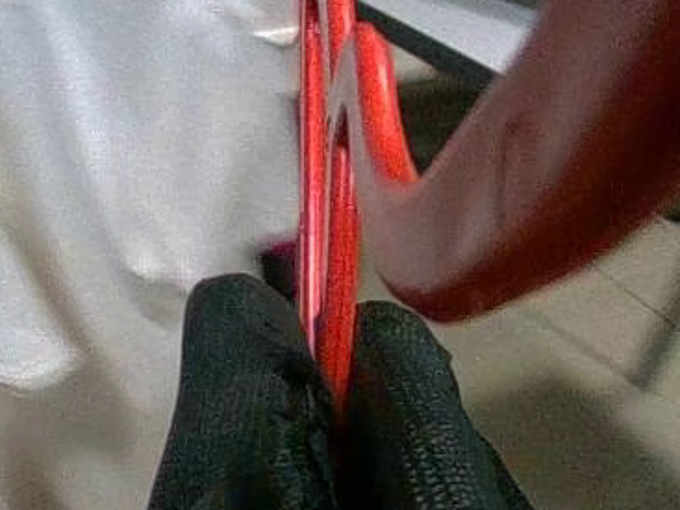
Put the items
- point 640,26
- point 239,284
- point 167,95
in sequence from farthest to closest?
point 167,95, point 239,284, point 640,26

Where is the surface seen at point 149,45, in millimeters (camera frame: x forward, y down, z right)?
(503, -144, -131)

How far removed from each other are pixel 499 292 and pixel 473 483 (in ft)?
0.06

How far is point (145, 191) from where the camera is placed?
54.9 centimetres

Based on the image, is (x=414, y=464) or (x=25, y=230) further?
(x=25, y=230)

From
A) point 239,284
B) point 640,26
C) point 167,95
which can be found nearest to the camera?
point 640,26

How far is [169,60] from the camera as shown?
0.50m

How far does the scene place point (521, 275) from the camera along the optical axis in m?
0.07

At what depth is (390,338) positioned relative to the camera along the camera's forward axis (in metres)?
0.08

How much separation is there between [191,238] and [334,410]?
1.628ft

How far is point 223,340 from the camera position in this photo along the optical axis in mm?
74

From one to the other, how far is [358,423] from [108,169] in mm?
514

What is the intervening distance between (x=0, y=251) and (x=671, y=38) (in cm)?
48.8

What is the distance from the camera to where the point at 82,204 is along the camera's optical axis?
563 millimetres

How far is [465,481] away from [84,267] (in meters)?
0.57

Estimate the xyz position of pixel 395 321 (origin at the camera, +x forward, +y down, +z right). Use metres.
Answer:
(0.081, 0.007, 0.006)

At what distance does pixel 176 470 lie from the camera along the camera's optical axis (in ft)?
0.20

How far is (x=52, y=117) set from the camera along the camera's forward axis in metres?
0.54

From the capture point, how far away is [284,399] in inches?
2.62

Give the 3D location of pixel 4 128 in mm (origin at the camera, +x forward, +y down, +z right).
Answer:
(545, -96, -256)

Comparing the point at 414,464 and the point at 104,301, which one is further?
the point at 104,301

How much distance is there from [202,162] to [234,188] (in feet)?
0.10
